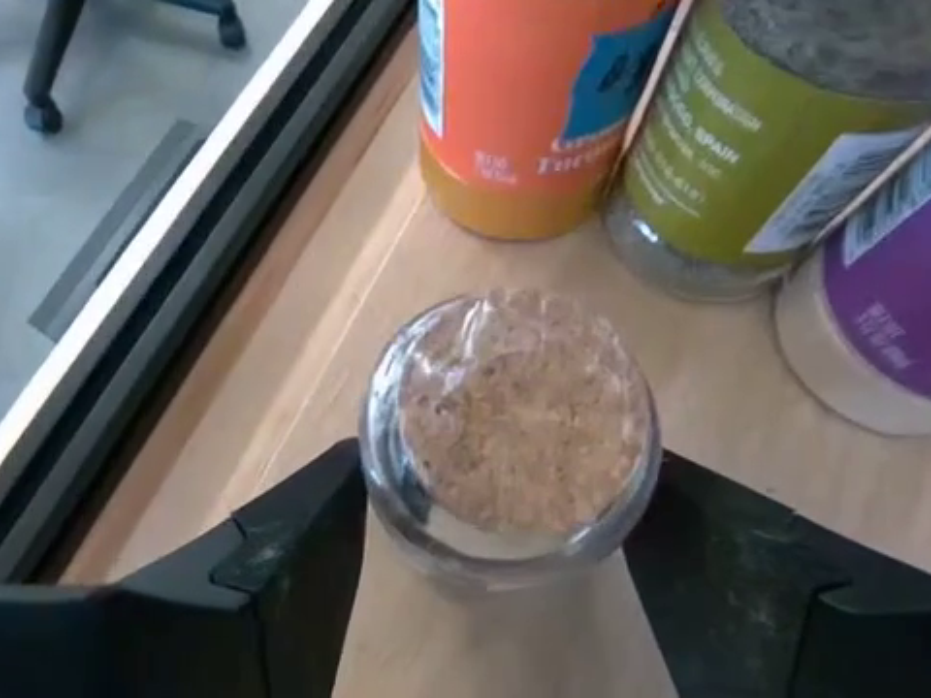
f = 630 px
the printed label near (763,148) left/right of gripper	right
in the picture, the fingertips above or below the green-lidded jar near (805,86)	below
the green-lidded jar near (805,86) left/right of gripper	right
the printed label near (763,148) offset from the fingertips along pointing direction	1.3 centimetres
